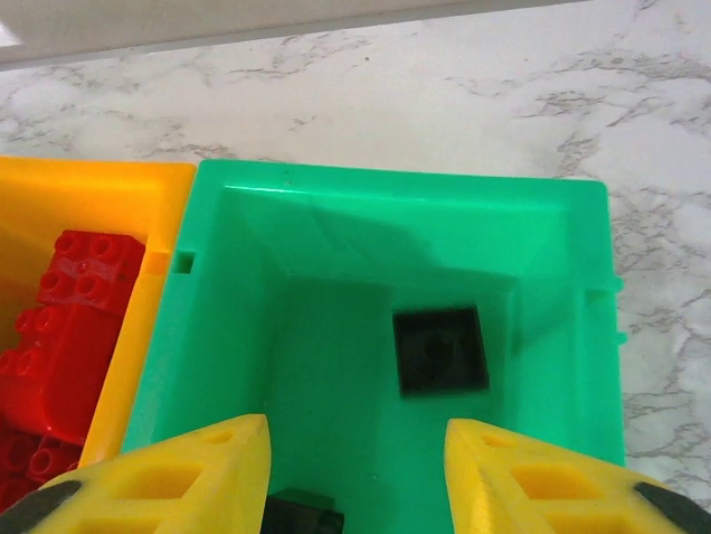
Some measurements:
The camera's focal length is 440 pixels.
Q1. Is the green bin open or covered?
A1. open

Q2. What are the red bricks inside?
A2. the orange-yellow bin

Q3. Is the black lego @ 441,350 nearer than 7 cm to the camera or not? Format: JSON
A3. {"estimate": false}

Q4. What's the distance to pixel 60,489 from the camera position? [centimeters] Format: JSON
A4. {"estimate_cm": 6.1}

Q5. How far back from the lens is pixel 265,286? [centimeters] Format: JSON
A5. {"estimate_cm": 17.7}

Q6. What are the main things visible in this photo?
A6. green bin, orange bin, red bricks, black blocks, yellow gripper fingers

